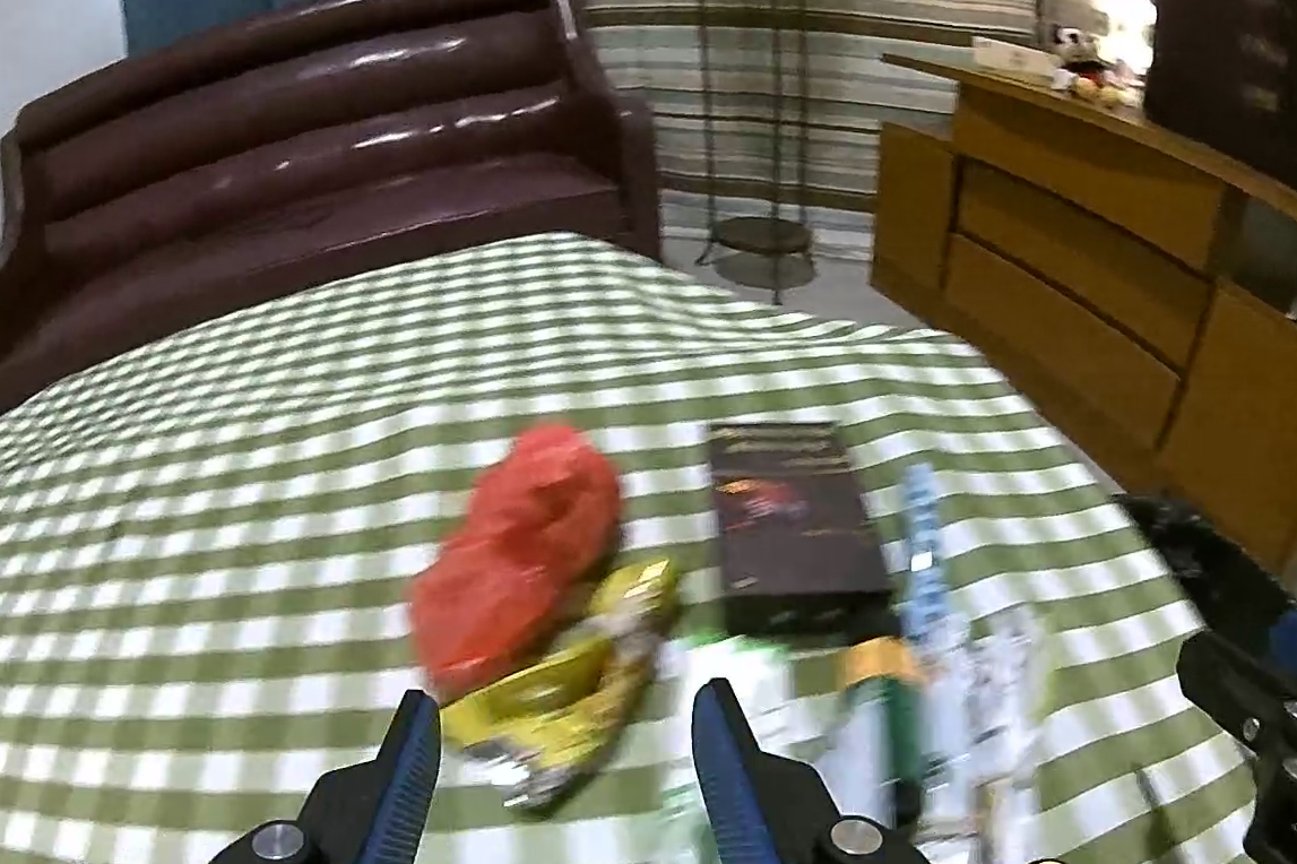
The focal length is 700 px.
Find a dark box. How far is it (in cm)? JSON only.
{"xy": [802, 563], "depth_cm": 20.0}
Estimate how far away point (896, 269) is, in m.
1.56
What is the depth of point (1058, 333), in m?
1.09
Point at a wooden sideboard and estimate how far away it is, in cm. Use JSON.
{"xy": [1116, 262], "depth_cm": 87.8}
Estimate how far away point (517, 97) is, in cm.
173.1
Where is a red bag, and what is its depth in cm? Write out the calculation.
Pixel: (538, 527)
Edges: (458, 530), (563, 601)
Size in the image = sqrt((563 - 458)^2 + (601 - 530)^2) = 127 px
Actual size: about 3.9 cm
Depth = focal length * actual size / size in the image = 700 * 3.9 / 127 = 21.5 cm
